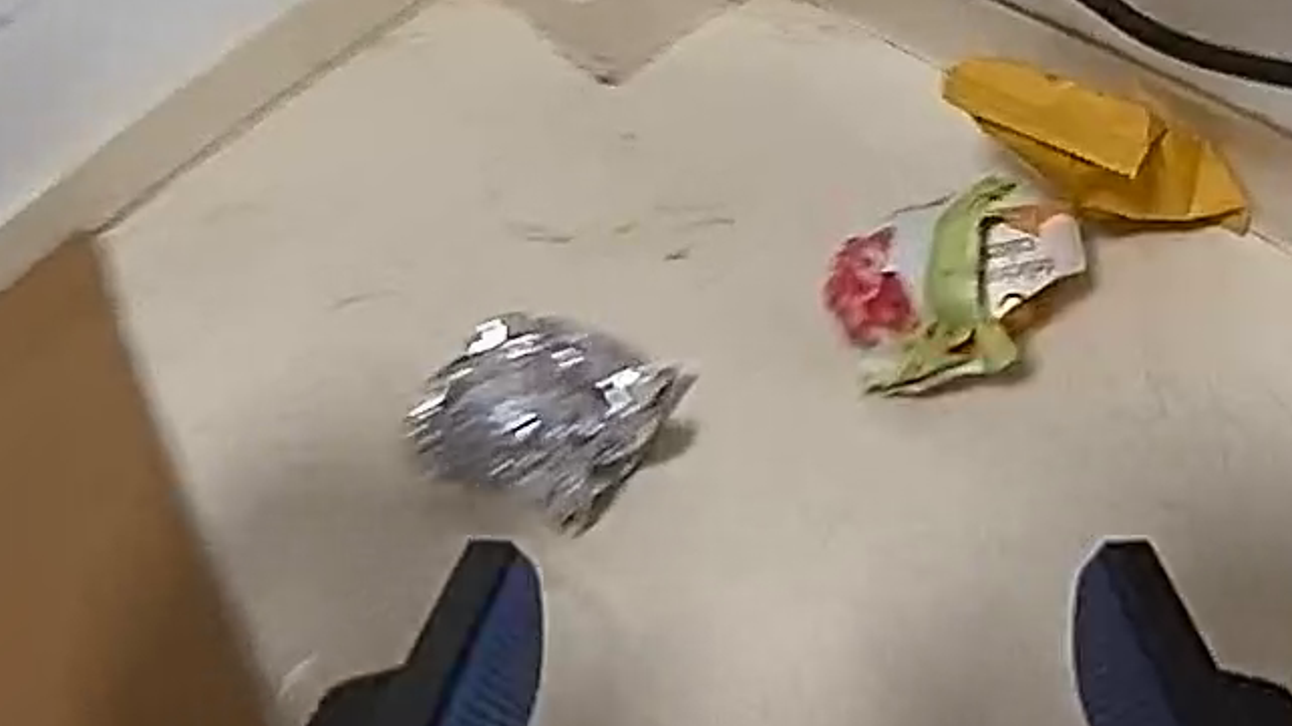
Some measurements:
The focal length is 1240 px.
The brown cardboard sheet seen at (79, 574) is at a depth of 36.0 centimeters.
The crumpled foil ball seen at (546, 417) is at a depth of 31.8 centimeters.
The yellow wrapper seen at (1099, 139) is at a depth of 30.7 centimeters.
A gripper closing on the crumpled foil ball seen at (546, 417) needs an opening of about 6.3 centimeters.
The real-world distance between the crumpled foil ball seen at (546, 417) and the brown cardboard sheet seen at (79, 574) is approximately 19.8 centimeters.
